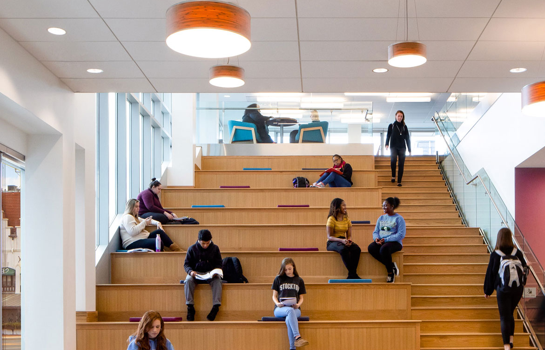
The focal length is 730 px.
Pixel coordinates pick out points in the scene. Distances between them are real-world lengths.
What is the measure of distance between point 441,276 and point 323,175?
4.05 m

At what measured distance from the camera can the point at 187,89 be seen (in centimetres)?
976

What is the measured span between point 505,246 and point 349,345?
2388 millimetres

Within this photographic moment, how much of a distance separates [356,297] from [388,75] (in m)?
3.05

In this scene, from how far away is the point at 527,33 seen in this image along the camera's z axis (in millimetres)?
7367

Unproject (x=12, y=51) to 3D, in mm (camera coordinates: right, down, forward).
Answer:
(-2636, -1255, 7726)

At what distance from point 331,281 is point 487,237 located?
3433 millimetres

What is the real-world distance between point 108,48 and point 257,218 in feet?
17.5

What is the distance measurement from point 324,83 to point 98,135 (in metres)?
4.34

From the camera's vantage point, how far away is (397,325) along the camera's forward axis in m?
9.04

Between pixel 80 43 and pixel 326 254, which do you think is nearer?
pixel 80 43

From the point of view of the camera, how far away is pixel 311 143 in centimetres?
1772

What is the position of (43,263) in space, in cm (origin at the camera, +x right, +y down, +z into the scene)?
(-269, 105, 880)

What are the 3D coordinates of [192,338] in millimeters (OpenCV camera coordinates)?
(-1009, 2068, 9232)

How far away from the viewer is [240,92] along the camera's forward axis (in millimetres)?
9773

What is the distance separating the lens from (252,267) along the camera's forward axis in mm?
10867

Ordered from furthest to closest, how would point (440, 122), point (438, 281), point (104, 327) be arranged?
point (440, 122), point (438, 281), point (104, 327)

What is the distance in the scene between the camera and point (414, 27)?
23.8 feet

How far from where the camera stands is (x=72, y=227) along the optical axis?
9152 millimetres

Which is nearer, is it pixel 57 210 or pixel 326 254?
pixel 57 210

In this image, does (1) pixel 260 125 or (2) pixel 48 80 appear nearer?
(2) pixel 48 80

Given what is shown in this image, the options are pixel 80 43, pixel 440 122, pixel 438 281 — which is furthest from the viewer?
pixel 440 122

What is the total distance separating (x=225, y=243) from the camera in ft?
39.1
